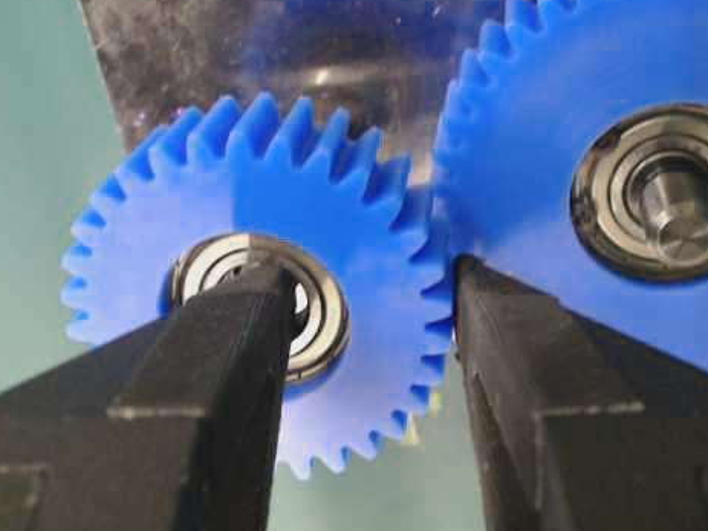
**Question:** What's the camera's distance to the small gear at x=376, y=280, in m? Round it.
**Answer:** From where the picture was taken, the small gear at x=376, y=280 is about 0.16 meters away.

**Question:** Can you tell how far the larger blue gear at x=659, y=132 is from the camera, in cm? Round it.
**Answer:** In this image, the depth of the larger blue gear at x=659, y=132 is roughly 15 centimeters.

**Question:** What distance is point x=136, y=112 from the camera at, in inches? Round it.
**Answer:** Point x=136, y=112 appears at a camera distance of 8 inches.

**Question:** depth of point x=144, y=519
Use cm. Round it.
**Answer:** From the viewpoint of this photo, point x=144, y=519 is 8 centimeters away.

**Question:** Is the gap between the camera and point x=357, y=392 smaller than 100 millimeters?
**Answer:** no

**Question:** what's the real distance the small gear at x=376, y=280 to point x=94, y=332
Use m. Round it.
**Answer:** The segment joining the small gear at x=376, y=280 and point x=94, y=332 has a length of 0.05 meters.

